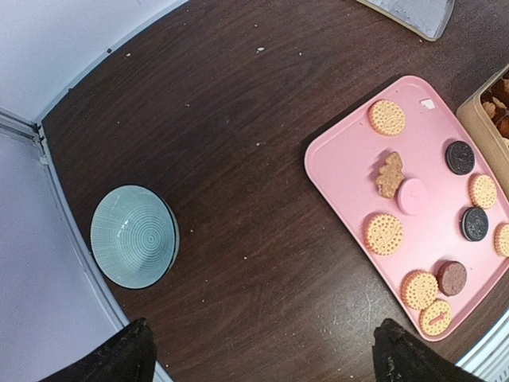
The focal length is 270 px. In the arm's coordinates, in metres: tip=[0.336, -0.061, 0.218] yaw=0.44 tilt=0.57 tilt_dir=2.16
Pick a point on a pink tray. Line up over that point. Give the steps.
Pink tray: at (345, 157)
Spot straight below the gripper: (282, 270)
Offset right in the picture ≈ 0.076 m
Offset up in the picture ≈ 0.131 m
Picture right, in the arm's axes = (cos(yaw), sin(yaw)) = (cos(0.44), sin(0.44)) = (0.905, 0.426)
Picture up, in the arm's axes = (-sin(yaw), cos(yaw)) = (-0.426, 0.905)
Move = offset right · picture right + offset up · picture up = 0.076 · (0.905, 0.426) + 0.131 · (-0.426, 0.905) = (0.013, 0.151) m
Target = tip + move = (0.336, -0.061) + (0.013, 0.151) = (0.349, 0.090) m
Length of the move = √(0.013² + 0.151²) = 0.152 m
Already lined up (within 0.02 m)? 0.152 ≥ 0.02, so no
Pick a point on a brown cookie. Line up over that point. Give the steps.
Brown cookie: at (451, 276)
Spot straight below the gripper: (282, 270)
Offset right in the picture ≈ 0.211 m
Offset up in the picture ≈ -0.016 m
Picture right, in the arm's axes = (cos(yaw), sin(yaw)) = (cos(0.44), sin(0.44)) = (0.905, 0.426)
Picture up, in the arm's axes = (-sin(yaw), cos(yaw)) = (-0.426, 0.905)
Move = offset right · picture right + offset up · picture up = 0.211 · (0.905, 0.426) + (-0.016) · (-0.426, 0.905) = (0.198, 0.075) m
Target = tip + move = (0.336, -0.061) + (0.198, 0.075) = (0.534, 0.014) m
Length of the move = √(0.198² + 0.075²) = 0.212 m
Already lined up (within 0.02 m)? 0.212 ≥ 0.02, so no
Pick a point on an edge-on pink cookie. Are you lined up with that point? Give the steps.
Edge-on pink cookie: at (412, 194)
Spot straight below the gripper: (282, 270)
Offset right in the picture ≈ 0.159 m
Offset up in the picture ≈ 0.086 m
Picture right, in the arm's axes = (cos(yaw), sin(yaw)) = (cos(0.44), sin(0.44)) = (0.905, 0.426)
Picture up, in the arm's axes = (-sin(yaw), cos(yaw)) = (-0.426, 0.905)
Move = offset right · picture right + offset up · picture up = 0.159 · (0.905, 0.426) + 0.086 · (-0.426, 0.905) = (0.107, 0.146) m
Target = tip + move = (0.336, -0.061) + (0.107, 0.146) = (0.443, 0.085) m
Length of the move = √(0.107² + 0.146²) = 0.181 m
Lined up (within 0.02 m)? 0.181 ≥ 0.02, so no
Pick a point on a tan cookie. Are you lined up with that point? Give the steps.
Tan cookie: at (386, 114)
Spot straight below the gripper: (282, 270)
Offset right in the picture ≈ 0.130 m
Offset up in the picture ≈ 0.183 m
Picture right, in the arm's axes = (cos(yaw), sin(yaw)) = (cos(0.44), sin(0.44)) = (0.905, 0.426)
Picture up, in the arm's axes = (-sin(yaw), cos(yaw)) = (-0.426, 0.905)
Move = offset right · picture right + offset up · picture up = 0.130 · (0.905, 0.426) + 0.183 · (-0.426, 0.905) = (0.040, 0.221) m
Target = tip + move = (0.336, -0.061) + (0.040, 0.221) = (0.376, 0.160) m
Length of the move = √(0.040² + 0.221²) = 0.225 m
Lined up (within 0.02 m)? 0.225 ≥ 0.02, so no
